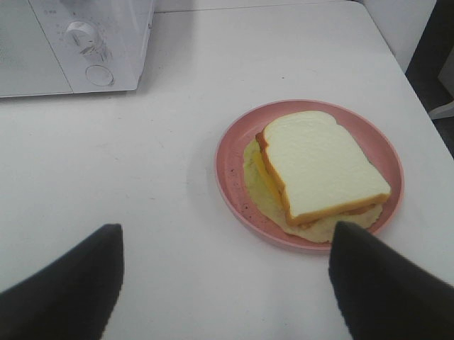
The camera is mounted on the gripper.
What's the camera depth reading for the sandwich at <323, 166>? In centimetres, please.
37.4
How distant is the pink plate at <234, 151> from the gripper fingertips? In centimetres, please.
32.5
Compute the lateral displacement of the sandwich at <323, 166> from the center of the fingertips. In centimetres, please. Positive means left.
-10.6
